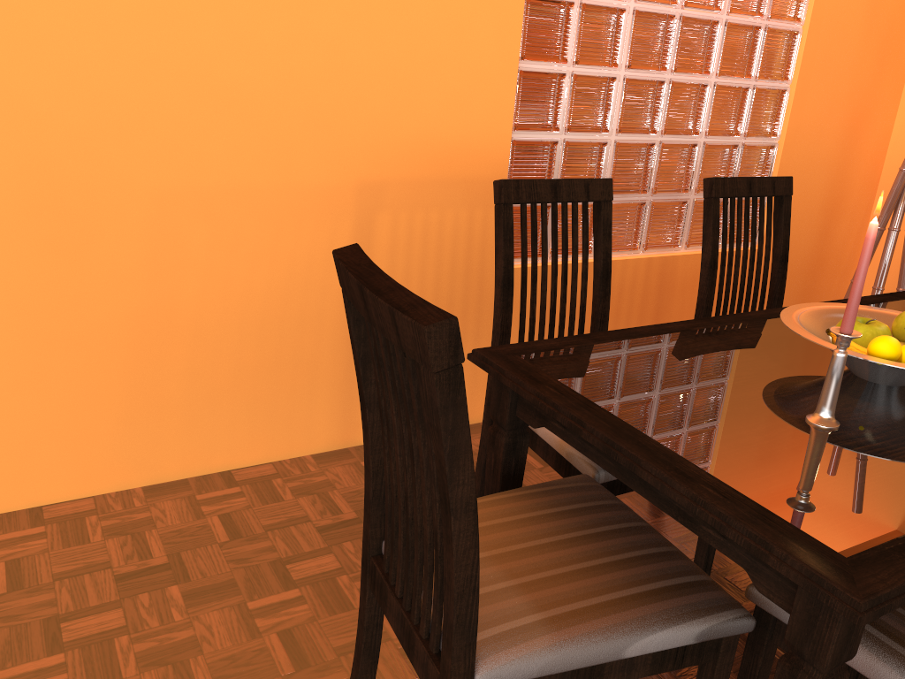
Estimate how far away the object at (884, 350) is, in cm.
118.4
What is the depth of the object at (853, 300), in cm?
103.5
